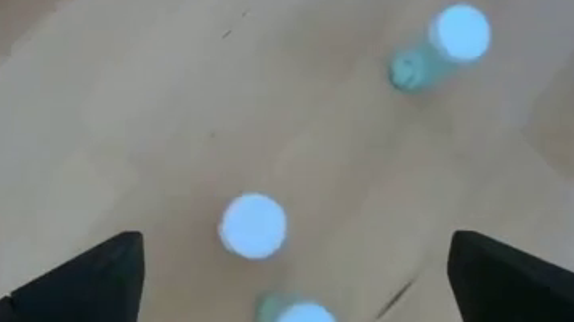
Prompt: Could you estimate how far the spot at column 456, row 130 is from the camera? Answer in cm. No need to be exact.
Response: 31 cm

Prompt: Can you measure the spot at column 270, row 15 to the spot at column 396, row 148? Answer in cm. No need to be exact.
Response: 10 cm

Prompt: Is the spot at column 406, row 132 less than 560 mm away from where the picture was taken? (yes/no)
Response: yes

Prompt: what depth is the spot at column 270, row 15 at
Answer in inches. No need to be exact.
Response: 11 in

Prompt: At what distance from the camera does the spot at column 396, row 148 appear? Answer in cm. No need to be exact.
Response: 30 cm

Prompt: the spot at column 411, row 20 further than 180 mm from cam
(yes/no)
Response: yes

